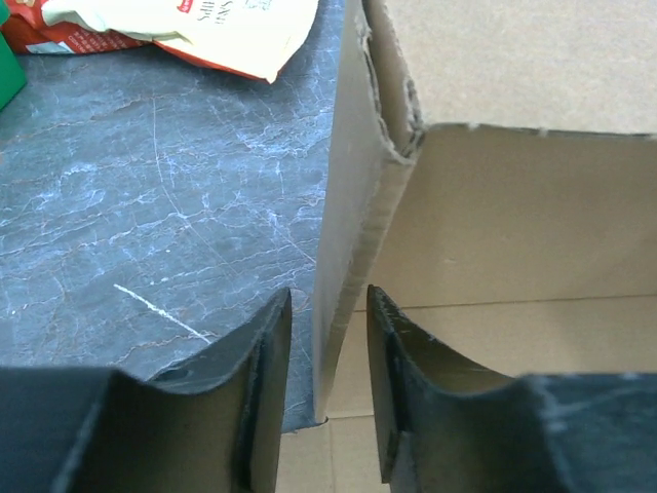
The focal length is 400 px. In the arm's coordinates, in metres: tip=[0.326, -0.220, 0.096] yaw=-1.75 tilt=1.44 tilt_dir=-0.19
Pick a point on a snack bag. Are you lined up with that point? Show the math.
Snack bag: at (249, 38)
Spot straight below the gripper: (328, 300)
Gap right in the picture ~ -0.058 m
Gap up in the picture ~ 0.236 m
Picture right, in the arm's axes = (cos(yaw), sin(yaw)) = (cos(-1.75), sin(-1.75)) = (-0.178, -0.984)
Picture up, in the arm's axes = (-sin(yaw), cos(yaw)) = (0.984, -0.178)
Move = gap right * picture right + gap up * picture up = -0.058 * (-0.178, -0.984) + 0.236 * (0.984, -0.178) = (0.243, 0.015) m
New position = tip + move = (0.326, -0.220) + (0.243, 0.015) = (0.569, -0.205) m
Length of the move = sqrt(0.243**2 + 0.015**2) = 0.243 m
Lined up (within 0.02 m)? 0.243 >= 0.02, so no
